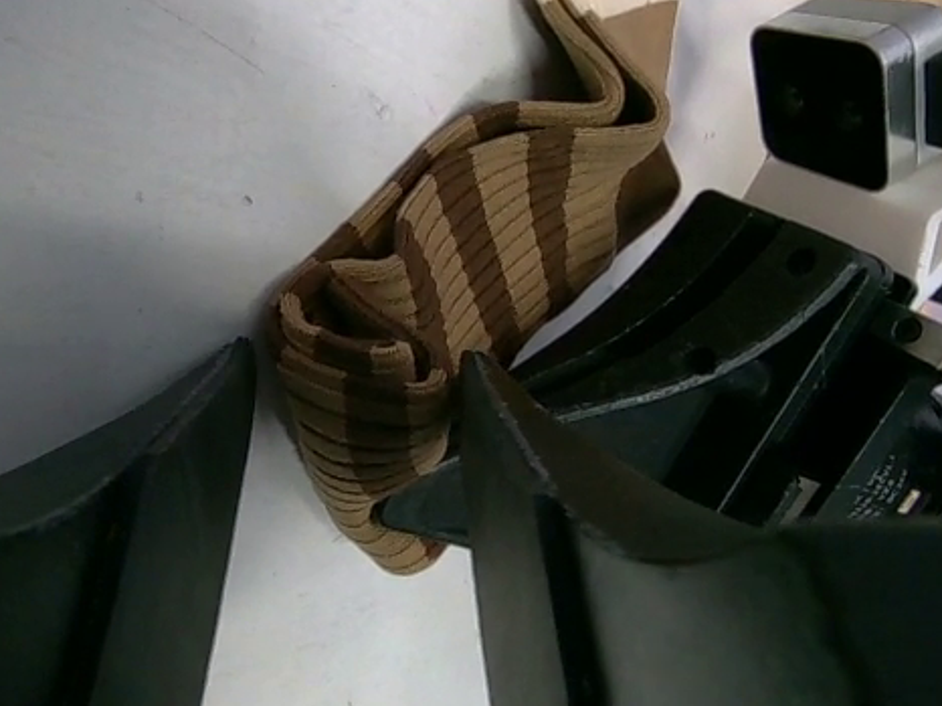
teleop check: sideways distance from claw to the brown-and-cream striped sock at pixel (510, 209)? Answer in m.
Right: 0.036 m
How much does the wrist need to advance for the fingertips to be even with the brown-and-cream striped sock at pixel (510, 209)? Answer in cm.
5.1 cm
